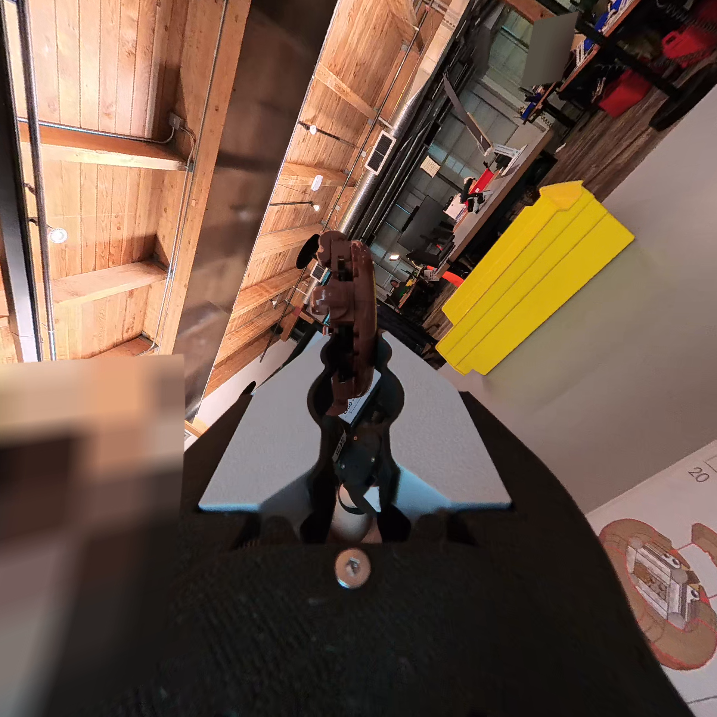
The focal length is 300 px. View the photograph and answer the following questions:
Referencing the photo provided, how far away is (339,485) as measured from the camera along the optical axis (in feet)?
1.44

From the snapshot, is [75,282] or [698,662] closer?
[698,662]

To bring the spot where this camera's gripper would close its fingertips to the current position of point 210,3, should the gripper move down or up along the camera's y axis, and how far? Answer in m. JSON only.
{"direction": "up", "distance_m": 2.634}

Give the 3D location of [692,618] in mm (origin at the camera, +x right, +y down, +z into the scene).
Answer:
(160, 125, 145)

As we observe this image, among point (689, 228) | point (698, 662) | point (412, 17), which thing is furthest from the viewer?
point (412, 17)

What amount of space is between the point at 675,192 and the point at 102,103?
3.35 m

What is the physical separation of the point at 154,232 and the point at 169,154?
36.79 inches

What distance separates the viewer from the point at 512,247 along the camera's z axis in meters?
0.58

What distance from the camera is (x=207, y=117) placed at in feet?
8.60

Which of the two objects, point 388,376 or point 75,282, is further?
point 75,282

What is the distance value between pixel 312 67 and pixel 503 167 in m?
1.61

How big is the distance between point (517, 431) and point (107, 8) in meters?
3.31

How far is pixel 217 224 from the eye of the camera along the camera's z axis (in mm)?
3097

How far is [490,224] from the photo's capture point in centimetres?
150.1

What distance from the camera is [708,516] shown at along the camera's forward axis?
162 millimetres

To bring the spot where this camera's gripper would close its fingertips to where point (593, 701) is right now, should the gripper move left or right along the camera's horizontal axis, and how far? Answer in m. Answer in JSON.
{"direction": "right", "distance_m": 0.031}

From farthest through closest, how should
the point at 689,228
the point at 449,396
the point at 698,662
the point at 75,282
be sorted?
the point at 75,282 → the point at 689,228 → the point at 698,662 → the point at 449,396

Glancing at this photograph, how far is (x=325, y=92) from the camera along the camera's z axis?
14.406 feet

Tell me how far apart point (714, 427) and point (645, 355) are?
0.09m

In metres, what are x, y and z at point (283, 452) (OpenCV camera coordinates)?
(-0.019, 0.023, 0.075)

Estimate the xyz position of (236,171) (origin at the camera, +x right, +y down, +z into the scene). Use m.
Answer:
(-1.134, -1.730, 2.790)

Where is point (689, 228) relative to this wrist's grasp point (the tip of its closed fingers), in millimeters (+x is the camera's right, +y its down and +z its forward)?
(341, -120, 155)

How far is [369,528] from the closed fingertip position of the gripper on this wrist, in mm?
396

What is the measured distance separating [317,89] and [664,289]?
545.4 centimetres

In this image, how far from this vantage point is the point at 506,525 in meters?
0.06

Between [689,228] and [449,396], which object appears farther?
[689,228]

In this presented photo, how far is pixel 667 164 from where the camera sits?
0.42 m
